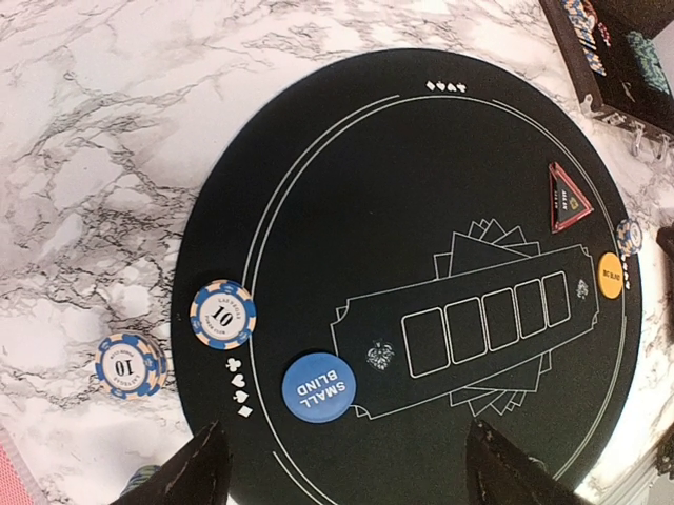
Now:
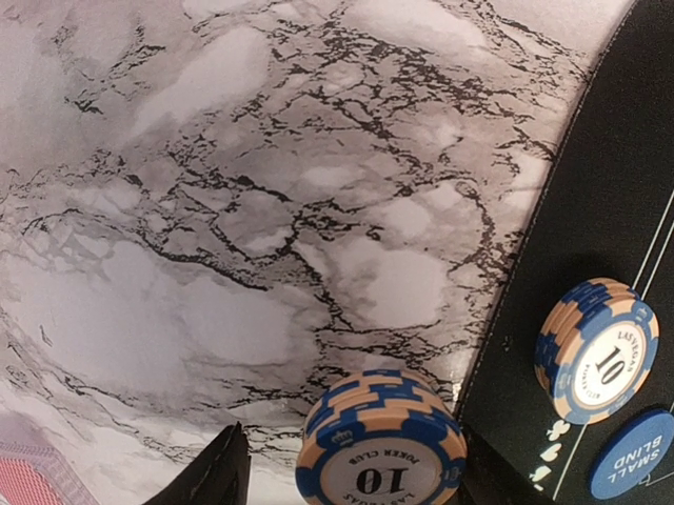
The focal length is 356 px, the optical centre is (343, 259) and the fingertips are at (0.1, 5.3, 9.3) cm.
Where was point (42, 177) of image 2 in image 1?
[6, 275]
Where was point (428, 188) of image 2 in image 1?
[136, 261]
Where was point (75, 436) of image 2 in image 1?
[16, 411]
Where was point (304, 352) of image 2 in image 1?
[106, 333]
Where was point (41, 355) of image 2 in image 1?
[2, 362]
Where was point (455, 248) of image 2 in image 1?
[149, 281]
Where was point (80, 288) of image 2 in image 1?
[23, 322]
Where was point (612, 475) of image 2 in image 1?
[303, 400]
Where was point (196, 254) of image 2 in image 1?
[66, 298]
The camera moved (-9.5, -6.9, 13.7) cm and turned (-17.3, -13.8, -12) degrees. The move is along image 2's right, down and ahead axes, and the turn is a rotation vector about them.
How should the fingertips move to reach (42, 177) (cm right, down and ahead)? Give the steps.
In image 1: (6, 275)
Lens distortion: too large to triangulate
Estimated depth: about 8.1 cm
Right of the camera: about -9.3 cm
Down from the camera: about -2.6 cm
From the fingertips = (right, down, depth) - fingertips = (-9.3, -2.6, 8.1) - (0.1, 5.3, 9.3) = (-9.4, -7.9, -1.2) cm
Between the fingers? no
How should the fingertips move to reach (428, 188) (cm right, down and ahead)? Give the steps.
In image 1: (136, 261)
Lens distortion: too large to triangulate
Estimated depth: about 8.2 cm
Right of the camera = (x - centre x) * depth / focal length = (428 - 343) * 8.2 / 356 = 2.0 cm
Down from the camera = (y - centre y) * depth / focal length = (188 - 259) * 8.2 / 356 = -1.6 cm
From the fingertips = (right, down, depth) - fingertips = (2.0, -1.6, 8.2) - (0.1, 5.3, 9.3) = (1.9, -6.9, -1.1) cm
Between the fingers? no
